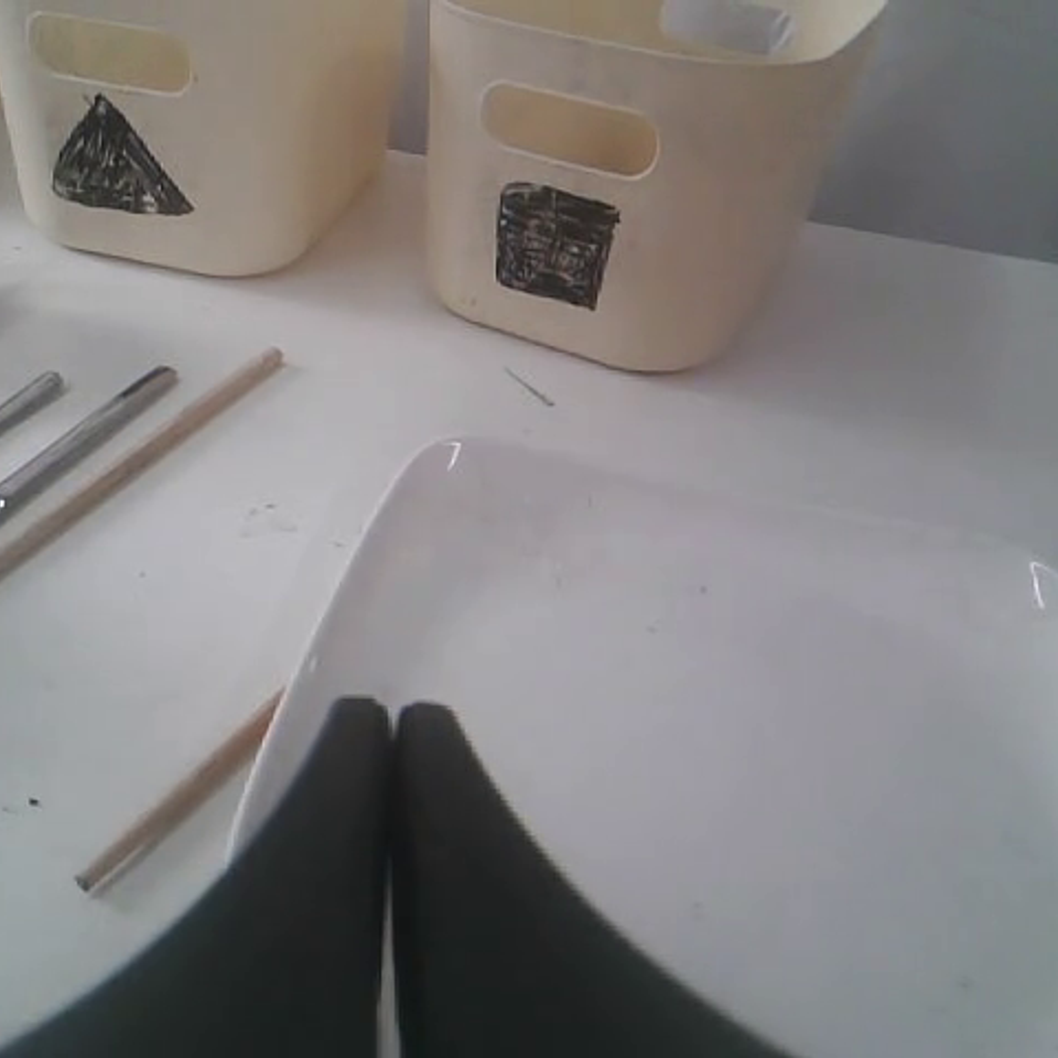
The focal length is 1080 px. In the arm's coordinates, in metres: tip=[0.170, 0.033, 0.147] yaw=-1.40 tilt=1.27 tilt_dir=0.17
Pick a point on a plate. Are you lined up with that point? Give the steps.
Plate: at (726, 708)
Where the gripper would land if it went straight down: below the image
Gap right in the image ≈ 0.111 m
Gap up in the image ≈ 0.154 m
Image right, in the arm's axes = (cos(yaw), sin(yaw)) = (cos(-1.40), sin(-1.40)) = (0.170, -0.985)
Image up, in the arm's axes = (-sin(yaw), cos(yaw)) = (0.985, 0.170)
Move = gap right · image right + gap up · image up = 0.111 · (0.170, -0.985) + 0.154 · (0.985, 0.170) = (0.171, -0.083) m
Goal = tip + move = (0.170, 0.033) + (0.171, -0.083) = (0.341, -0.050) m
Distance to move = √(0.171² + (-0.083)²) = 0.190 m
Lined up (within 0.02 m)? 0.190 ≥ 0.02, so no
